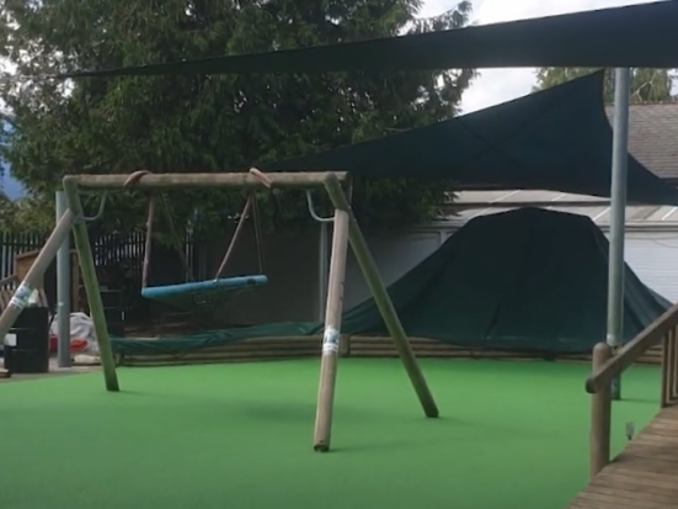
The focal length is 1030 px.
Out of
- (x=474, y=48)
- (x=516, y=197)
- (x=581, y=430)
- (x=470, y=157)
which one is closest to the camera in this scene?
(x=474, y=48)

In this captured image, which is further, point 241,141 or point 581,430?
point 241,141

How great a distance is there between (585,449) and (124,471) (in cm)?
283

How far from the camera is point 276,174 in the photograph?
291 inches

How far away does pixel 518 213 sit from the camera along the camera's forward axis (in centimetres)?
1283

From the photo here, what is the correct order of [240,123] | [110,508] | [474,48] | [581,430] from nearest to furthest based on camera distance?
[474,48] < [110,508] < [581,430] < [240,123]

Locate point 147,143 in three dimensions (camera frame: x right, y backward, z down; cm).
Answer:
(-252, -1388, -146)

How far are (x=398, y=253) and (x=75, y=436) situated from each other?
9.55m

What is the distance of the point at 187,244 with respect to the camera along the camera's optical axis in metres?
16.4

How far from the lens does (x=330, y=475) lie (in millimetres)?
5699

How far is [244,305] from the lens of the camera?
55.4 feet

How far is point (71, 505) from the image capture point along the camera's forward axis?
5044mm

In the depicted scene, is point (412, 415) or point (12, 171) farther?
point (12, 171)

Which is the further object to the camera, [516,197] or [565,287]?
[516,197]

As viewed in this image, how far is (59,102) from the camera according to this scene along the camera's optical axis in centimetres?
1522

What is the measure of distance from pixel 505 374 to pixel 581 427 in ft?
11.0

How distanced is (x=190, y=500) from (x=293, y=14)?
9804 mm

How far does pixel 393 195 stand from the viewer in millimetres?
14529

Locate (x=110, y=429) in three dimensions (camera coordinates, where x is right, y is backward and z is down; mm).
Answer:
(-1575, -7226, 1207)

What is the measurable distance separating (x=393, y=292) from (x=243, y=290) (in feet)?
14.2

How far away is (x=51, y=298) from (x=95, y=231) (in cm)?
146

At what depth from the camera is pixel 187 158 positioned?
1369cm

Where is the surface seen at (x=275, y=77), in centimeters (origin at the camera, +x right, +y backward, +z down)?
(-84, -1376, -233)
